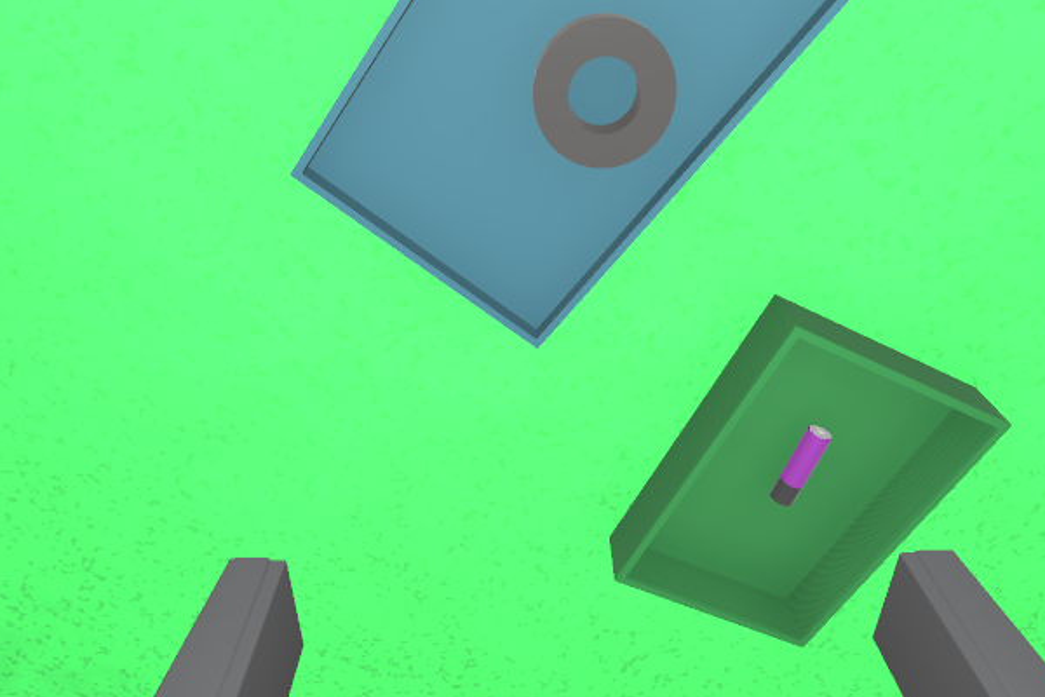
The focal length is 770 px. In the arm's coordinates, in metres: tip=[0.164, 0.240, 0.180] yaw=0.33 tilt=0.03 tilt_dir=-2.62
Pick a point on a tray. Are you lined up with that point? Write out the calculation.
Tray: pixel (481, 152)
Spot straight below the gripper: (553, 128)
Gap right in the image ≈ -0.034 m
Gap up in the image ≈ -0.016 m
Image right, in the arm's axes = (cos(yaw), sin(yaw)) = (cos(0.33), sin(0.33)) = (0.946, 0.324)
Image up, in the arm's axes = (-sin(yaw), cos(yaw)) = (-0.324, 0.946)
Move = gap right · image right + gap up · image up = -0.034 · (0.946, 0.324) + (-0.016) · (-0.324, 0.946) = (-0.027, -0.026) m
Goal = tip + move = (0.164, 0.240) + (-0.027, -0.026) = (0.137, 0.214) m
Length of the move = √((-0.027)² + (-0.026)²) = 0.037 m
Lined up (within 0.02 m)? 0.037 ≥ 0.02, so no
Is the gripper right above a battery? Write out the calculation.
Battery: pixel (800, 466)
Spot straight below the gripper: (553, 128)
Gap right in the image ≈ 0.144 m
Gap up in the image ≈ -0.188 m
Image right, in the arm's axes = (cos(yaw), sin(yaw)) = (cos(0.33), sin(0.33)) = (0.946, 0.324)
Image up, in the arm's axes = (-sin(yaw), cos(yaw)) = (-0.324, 0.946)
Move = gap right · image right + gap up · image up = 0.144 · (0.946, 0.324) + (-0.188) · (-0.324, 0.946) = (0.197, -0.131) m
Goal = tip + move = (0.164, 0.240) + (0.197, -0.131) = (0.361, 0.109) m
Length of the move = √(0.197² + (-0.131)²) = 0.237 m
Lined up (within 0.02 m)? 0.237 ≥ 0.02, so no
